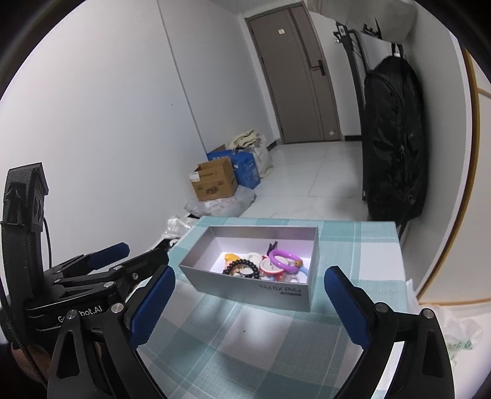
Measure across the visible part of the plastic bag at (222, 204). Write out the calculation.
Physical span ≈ 46.1 cm
Endpoints: (191, 213), (255, 196)
Span in the image = sqrt((255 - 191)^2 + (213 - 196)^2) = 66 px
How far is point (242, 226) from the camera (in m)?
0.295
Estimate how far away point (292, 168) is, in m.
1.709
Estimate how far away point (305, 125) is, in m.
2.224
